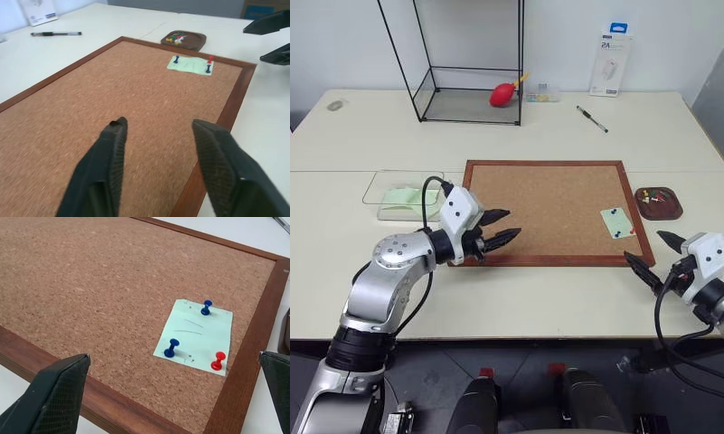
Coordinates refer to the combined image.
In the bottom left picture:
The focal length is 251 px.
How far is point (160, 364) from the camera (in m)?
0.166
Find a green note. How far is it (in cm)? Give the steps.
Location: (196, 333)
Edges: (164, 326), (230, 344)
Size in pixels = sqrt((230 - 164)^2 + (344 - 326)^2) = 68 px
True size: about 5.0 cm
Distance = focal length * true size / size in pixels = 251 * 5.0 / 68 = 18.5 cm
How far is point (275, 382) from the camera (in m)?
0.088
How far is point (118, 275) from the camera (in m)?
0.241
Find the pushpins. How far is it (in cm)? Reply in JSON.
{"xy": [207, 306], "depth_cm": 20.3}
